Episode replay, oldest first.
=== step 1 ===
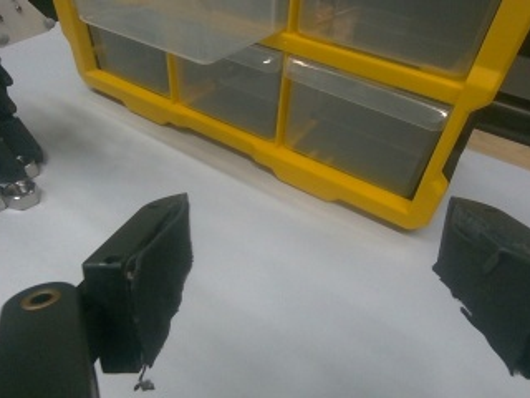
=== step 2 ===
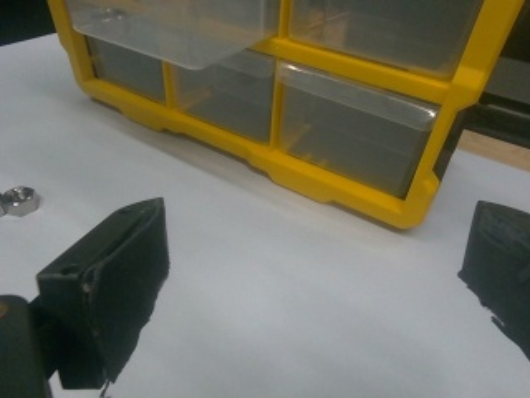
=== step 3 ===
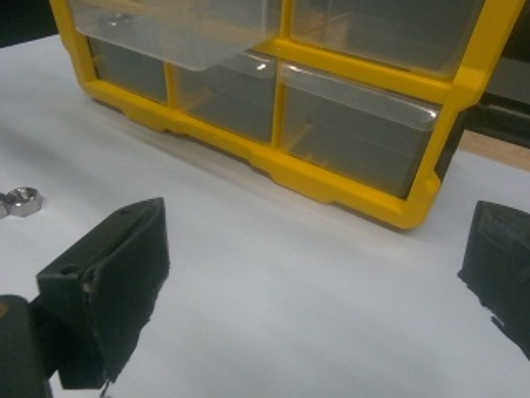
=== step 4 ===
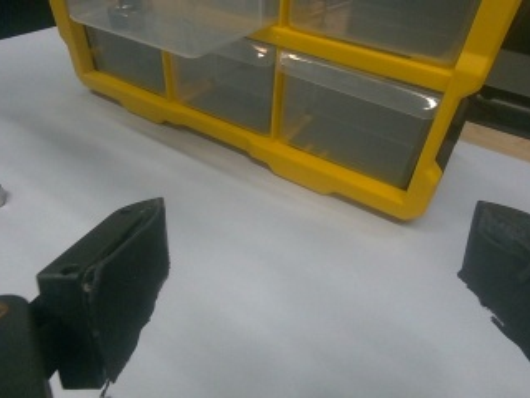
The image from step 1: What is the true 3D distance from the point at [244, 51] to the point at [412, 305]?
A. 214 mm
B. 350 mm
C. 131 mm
A.
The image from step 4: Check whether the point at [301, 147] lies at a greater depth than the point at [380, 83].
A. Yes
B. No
A.
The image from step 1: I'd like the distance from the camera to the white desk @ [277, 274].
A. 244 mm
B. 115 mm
A.
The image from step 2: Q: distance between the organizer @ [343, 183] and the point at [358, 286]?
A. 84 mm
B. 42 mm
A.
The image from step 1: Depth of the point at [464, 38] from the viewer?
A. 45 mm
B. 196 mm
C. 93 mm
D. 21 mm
B.
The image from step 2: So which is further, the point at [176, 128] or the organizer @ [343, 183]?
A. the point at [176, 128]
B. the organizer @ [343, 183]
A.
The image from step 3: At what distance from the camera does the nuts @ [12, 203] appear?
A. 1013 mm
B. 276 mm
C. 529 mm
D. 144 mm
B.
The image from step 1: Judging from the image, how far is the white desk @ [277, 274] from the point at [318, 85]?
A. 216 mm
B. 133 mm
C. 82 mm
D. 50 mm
B.
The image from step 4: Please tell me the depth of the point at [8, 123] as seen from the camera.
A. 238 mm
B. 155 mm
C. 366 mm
C.
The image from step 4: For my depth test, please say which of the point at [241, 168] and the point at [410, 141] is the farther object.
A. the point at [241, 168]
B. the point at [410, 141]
A.
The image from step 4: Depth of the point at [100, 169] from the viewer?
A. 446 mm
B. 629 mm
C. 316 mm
C.
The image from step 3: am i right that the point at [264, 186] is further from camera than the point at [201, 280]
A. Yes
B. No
A.
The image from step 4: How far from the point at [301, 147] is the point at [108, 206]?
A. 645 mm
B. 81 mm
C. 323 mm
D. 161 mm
D.
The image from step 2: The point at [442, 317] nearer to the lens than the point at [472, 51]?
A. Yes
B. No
B.
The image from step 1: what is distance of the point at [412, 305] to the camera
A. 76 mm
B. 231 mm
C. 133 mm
B.
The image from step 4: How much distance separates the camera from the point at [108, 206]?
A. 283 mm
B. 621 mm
A.
